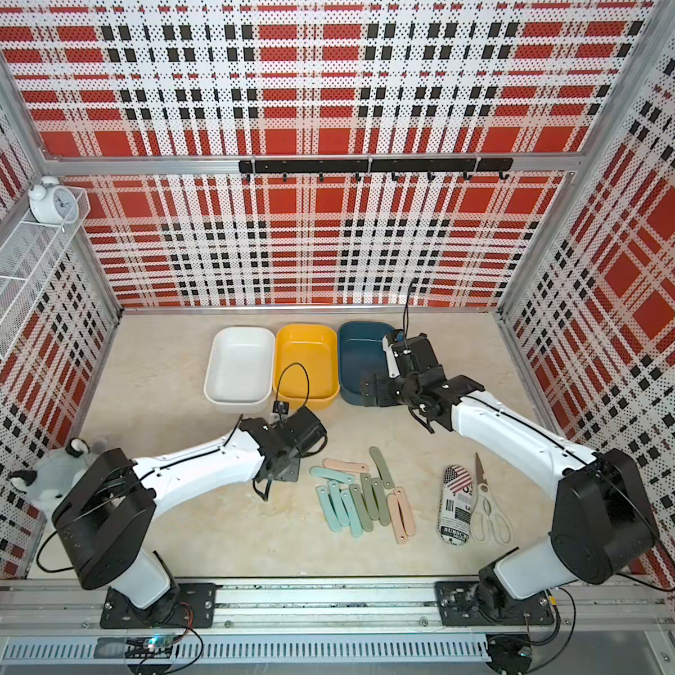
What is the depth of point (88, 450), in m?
0.756
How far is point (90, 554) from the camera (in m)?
0.435
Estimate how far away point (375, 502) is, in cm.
86.5
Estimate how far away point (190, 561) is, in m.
0.810
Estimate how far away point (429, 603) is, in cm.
75.9
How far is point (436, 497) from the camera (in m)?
0.882
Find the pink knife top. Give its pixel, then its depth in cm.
(339, 464), 92.6 cm
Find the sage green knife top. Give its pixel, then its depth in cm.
(374, 451), 95.3 cm
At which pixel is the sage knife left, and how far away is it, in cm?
(363, 518), 84.3 cm
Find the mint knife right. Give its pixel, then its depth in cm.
(356, 530), 83.5 cm
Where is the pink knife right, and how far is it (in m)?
(403, 521), 0.840 m
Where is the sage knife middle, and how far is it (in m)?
(367, 492), 0.881 m
